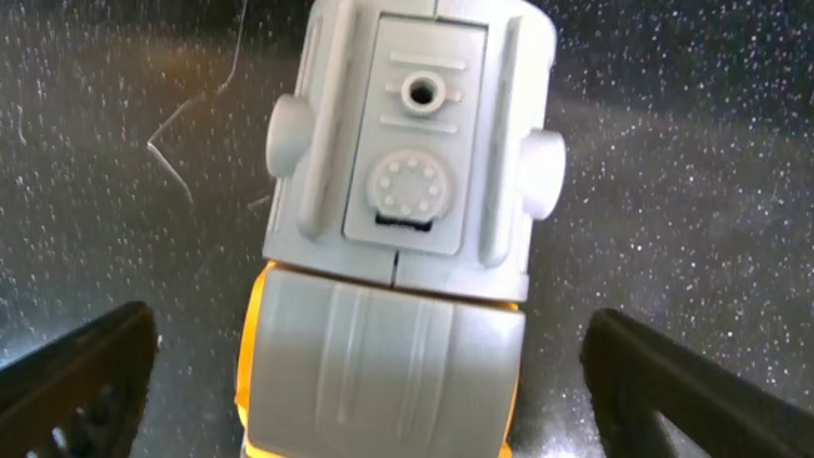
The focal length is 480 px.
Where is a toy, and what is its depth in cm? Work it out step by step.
Location: (415, 160)
Edge pixels: (275, 196), (531, 229)
Span in the image = √((531 - 275)² + (229 - 196)²) = 258 px
Real span ≈ 4.0 cm
Distance = focal length × real span / span in the image = 480 × 4.0 / 258 = 7.4 cm
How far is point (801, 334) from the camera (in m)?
0.127
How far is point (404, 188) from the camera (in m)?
0.070
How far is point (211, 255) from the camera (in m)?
0.144
